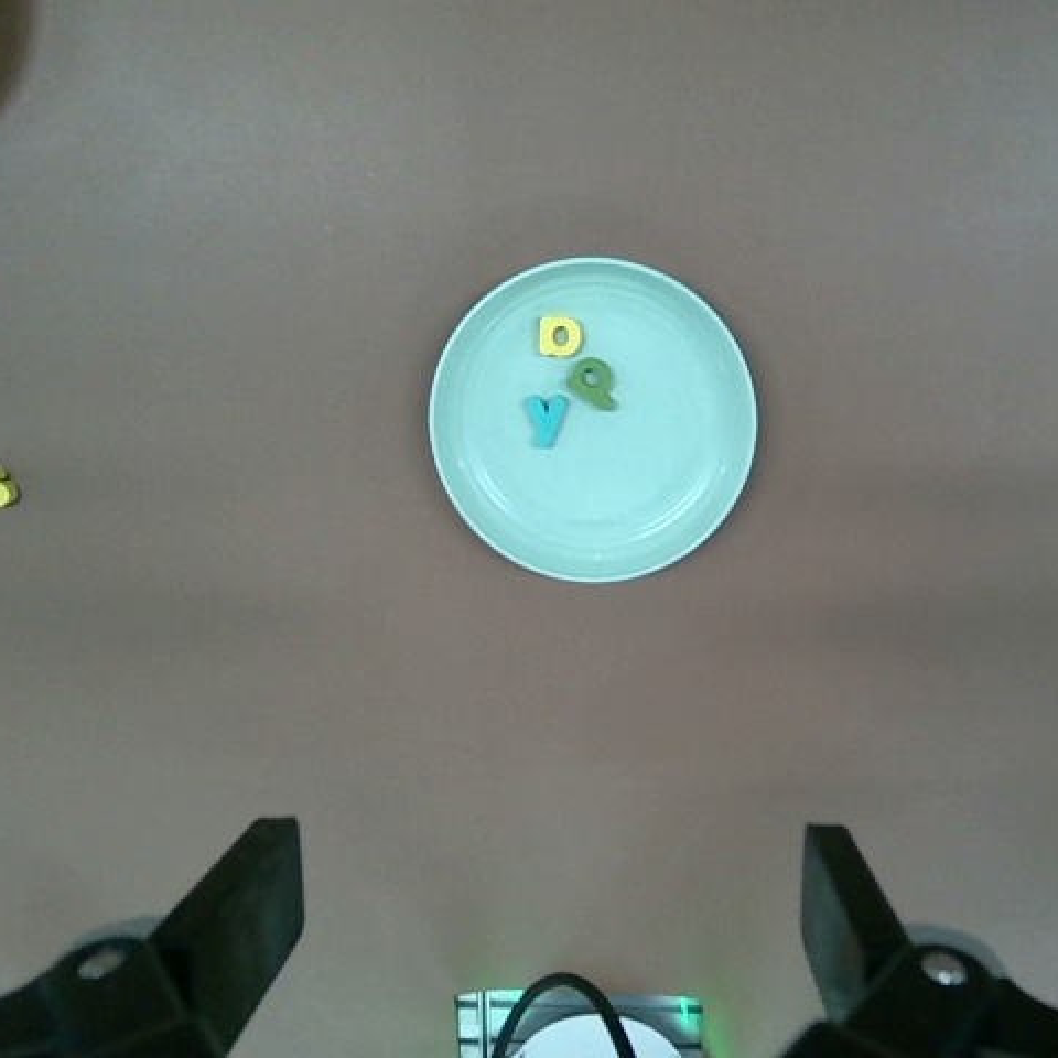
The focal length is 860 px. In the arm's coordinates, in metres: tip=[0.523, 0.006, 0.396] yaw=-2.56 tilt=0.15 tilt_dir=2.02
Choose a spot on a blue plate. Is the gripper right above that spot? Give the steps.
Blue plate: pixel (578, 490)
Spot straight below the gripper: (604, 460)
Offset right in the image ≈ -0.018 m
Offset up in the image ≈ -0.020 m
Image right, in the arm's axes = (cos(yaw), sin(yaw)) = (cos(-2.56), sin(-2.56)) = (-0.836, -0.549)
Image up, in the arm's axes = (-sin(yaw), cos(yaw)) = (0.549, -0.836)
Move = offset right × image right + offset up × image up = -0.018 × (-0.836, -0.549) + (-0.020) × (0.549, -0.836) = (0.004, 0.027) m
Goal = tip + move = (0.523, 0.006) + (0.004, 0.027) = (0.527, 0.033) m
Distance to move = √(0.004² + 0.027²) = 0.027 m
Lined up (within 0.02 m)? 0.027 ≥ 0.02, so no
